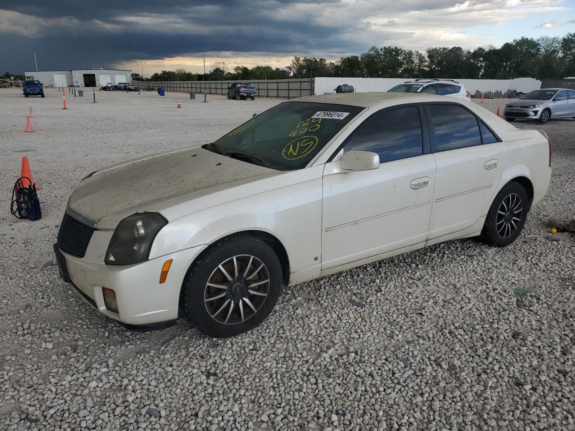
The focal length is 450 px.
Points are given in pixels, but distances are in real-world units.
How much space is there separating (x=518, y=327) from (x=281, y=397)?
1891mm

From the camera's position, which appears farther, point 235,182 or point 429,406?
point 235,182

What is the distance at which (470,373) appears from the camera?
9.12 ft

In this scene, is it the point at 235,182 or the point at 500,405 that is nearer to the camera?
the point at 500,405

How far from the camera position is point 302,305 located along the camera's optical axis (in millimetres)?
3627

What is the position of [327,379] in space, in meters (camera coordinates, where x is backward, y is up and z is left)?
(-2.72, -1.00, -0.24)

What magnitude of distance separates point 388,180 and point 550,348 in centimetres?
162

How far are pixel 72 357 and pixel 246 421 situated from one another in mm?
1303

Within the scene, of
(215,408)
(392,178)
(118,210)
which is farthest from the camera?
(392,178)

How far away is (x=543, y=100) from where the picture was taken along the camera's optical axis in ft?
59.9

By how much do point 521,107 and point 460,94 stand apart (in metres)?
2.67

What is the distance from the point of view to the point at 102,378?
8.91ft

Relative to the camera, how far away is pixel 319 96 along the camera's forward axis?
172 inches

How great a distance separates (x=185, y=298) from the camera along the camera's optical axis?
9.26 ft

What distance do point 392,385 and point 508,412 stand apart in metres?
0.63

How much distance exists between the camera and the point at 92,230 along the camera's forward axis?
116 inches

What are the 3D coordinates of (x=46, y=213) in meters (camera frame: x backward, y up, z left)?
(-5.84, 0.02, 3.16)

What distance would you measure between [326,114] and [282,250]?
1.31 meters

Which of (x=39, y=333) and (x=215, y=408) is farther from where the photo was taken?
(x=39, y=333)

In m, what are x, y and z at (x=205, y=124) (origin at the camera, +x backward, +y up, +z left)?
(-18.03, 3.68, 3.30)

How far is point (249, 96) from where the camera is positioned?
42.0m

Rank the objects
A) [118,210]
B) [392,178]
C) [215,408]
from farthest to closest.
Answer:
[392,178] > [118,210] > [215,408]

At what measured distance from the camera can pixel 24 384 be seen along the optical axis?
264cm
